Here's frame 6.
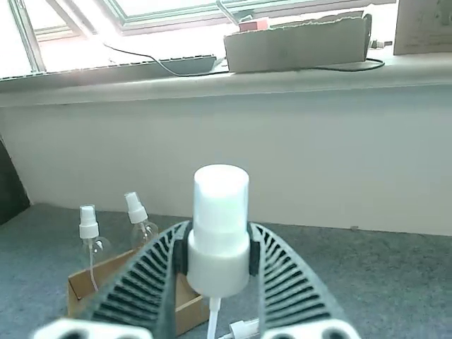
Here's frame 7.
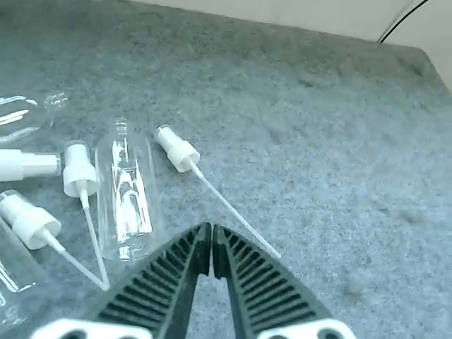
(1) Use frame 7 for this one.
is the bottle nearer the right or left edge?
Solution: left
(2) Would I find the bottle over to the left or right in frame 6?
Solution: left
